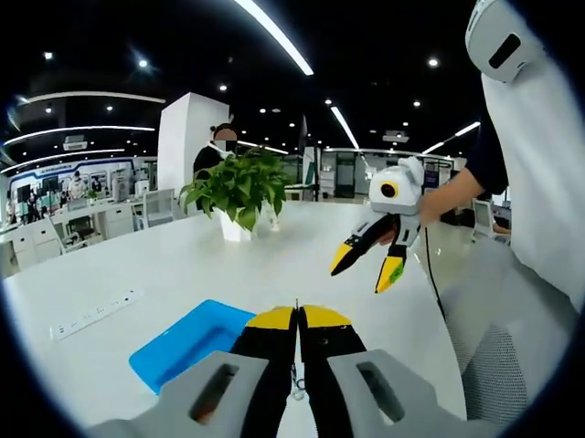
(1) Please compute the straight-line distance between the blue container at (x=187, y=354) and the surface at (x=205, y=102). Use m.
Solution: 3.7
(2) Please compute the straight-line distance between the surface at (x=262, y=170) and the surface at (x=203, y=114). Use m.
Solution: 3.1
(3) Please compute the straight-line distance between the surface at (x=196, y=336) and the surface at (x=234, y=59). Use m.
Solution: 3.2
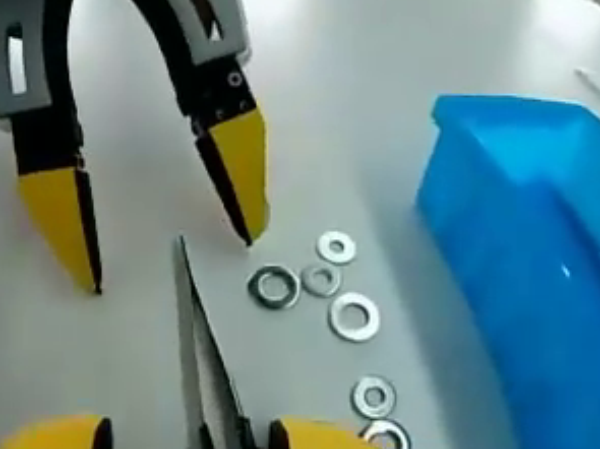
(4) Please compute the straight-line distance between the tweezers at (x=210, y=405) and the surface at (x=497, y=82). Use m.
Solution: 0.3
